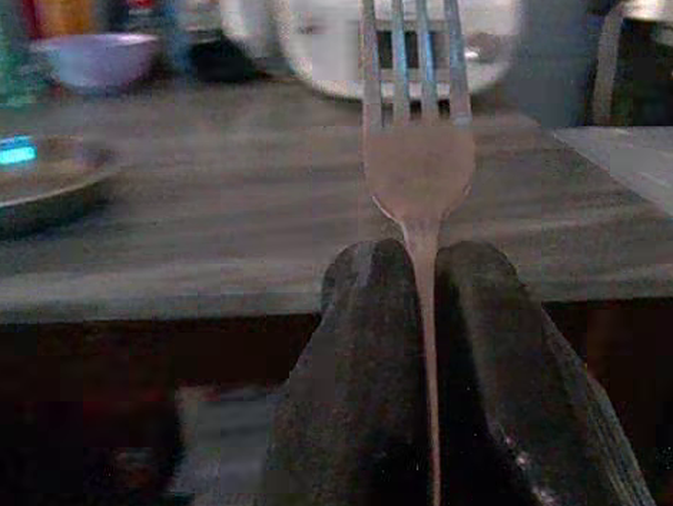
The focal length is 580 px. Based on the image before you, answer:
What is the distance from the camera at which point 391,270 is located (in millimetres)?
83

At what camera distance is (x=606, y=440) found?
0.060 meters

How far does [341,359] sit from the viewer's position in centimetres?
6.7

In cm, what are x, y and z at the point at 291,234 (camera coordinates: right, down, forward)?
(-2.7, -1.1, 34.2)

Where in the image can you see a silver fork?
(417, 169)

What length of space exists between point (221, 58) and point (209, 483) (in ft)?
1.854

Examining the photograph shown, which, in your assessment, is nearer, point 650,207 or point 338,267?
point 338,267

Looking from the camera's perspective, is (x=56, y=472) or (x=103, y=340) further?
(x=56, y=472)

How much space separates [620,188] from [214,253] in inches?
11.34

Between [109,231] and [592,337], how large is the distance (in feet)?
0.951

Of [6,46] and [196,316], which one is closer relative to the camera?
[196,316]

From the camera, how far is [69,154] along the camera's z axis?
42.0cm

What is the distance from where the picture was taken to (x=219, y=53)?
2.581ft

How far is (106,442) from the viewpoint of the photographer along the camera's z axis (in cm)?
96.1

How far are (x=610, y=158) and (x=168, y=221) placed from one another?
35.7cm

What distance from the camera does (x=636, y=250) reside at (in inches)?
12.42

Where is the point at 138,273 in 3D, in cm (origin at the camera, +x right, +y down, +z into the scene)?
(-10.5, 1.0, 30.6)

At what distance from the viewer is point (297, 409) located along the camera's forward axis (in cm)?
6.4
